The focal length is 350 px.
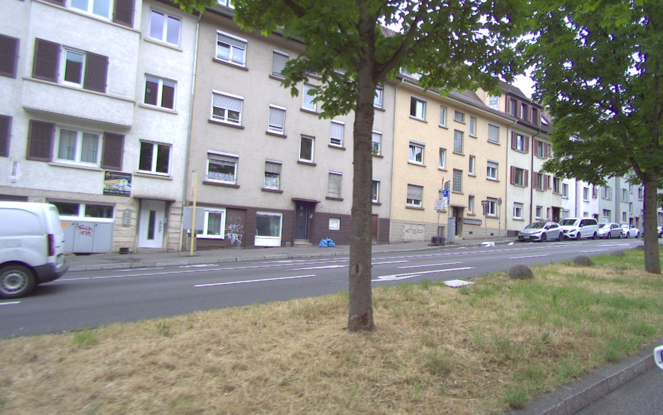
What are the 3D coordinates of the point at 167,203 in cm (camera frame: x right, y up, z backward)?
(-755, 19, -1617)

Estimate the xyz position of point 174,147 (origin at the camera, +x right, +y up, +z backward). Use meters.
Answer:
(-7.32, 2.68, -16.45)

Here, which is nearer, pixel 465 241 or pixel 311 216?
pixel 311 216

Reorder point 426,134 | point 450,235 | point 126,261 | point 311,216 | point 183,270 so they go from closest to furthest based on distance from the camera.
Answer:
point 183,270 < point 126,261 < point 311,216 < point 450,235 < point 426,134

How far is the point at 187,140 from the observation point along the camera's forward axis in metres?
16.8

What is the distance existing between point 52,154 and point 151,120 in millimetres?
3960

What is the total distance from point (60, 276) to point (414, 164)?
70.7 ft

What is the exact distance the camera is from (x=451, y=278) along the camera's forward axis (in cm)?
738

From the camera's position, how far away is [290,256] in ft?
49.5

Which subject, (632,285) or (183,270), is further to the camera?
(183,270)

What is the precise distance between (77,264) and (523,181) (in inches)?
1339

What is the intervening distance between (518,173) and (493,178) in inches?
175

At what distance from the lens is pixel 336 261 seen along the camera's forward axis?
12.1m

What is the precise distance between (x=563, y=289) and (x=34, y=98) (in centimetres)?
1783

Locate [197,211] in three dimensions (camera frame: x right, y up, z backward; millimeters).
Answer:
(-5594, -186, -14675)

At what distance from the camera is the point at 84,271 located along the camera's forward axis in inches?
281

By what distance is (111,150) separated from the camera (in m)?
15.0

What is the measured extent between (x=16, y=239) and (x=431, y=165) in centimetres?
2350

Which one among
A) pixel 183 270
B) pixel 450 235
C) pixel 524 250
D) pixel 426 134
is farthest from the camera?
pixel 426 134

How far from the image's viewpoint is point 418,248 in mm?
18514

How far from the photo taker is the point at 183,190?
54.4 ft

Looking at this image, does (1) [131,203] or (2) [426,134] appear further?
(2) [426,134]

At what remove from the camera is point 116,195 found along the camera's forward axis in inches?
596
